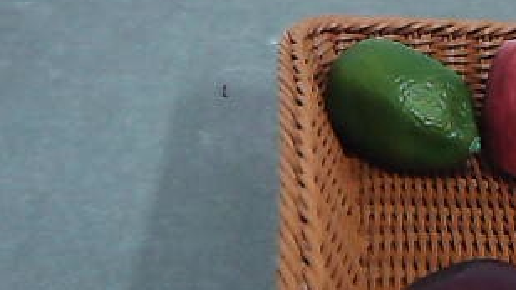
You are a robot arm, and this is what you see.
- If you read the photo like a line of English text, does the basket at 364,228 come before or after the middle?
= after
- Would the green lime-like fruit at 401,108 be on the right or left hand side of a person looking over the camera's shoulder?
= right
